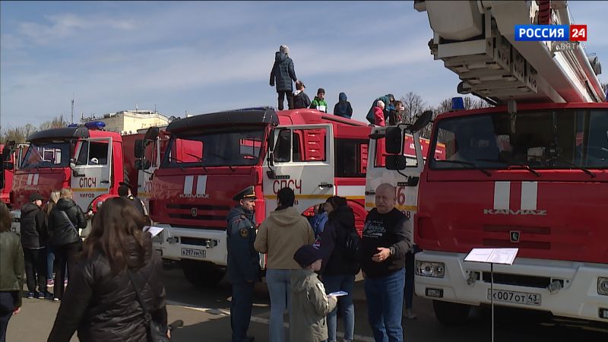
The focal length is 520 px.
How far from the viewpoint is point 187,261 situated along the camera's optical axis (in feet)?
27.4

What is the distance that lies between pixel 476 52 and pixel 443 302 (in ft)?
10.3

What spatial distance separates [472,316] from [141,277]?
5216 mm

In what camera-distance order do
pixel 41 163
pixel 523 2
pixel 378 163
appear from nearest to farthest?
pixel 523 2, pixel 378 163, pixel 41 163

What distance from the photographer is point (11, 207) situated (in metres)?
11.8

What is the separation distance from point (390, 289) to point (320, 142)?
3.55 meters

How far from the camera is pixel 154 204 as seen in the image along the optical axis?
27.4 ft

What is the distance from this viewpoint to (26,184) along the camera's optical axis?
34.8 feet

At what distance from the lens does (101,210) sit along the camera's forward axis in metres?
2.91

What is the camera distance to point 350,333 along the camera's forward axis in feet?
17.5

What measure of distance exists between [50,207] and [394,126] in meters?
5.62

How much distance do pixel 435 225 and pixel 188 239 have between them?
386 cm

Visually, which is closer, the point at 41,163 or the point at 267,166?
the point at 267,166

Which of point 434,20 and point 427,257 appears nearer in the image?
point 434,20

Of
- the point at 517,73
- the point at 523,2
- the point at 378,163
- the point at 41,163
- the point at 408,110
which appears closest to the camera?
the point at 523,2

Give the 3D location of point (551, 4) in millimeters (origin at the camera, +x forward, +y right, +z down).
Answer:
(4301, 2056, -1380)

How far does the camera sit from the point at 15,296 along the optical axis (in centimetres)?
415

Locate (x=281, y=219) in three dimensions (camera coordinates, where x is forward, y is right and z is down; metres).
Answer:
(5.05, -0.22, 0.47)

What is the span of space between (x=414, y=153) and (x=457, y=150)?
136 centimetres

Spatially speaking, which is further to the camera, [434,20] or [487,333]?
[487,333]

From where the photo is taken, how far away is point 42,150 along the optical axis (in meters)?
10.7

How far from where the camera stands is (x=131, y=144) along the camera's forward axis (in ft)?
36.4

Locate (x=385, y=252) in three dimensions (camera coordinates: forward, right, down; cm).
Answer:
(430, 68, 68)
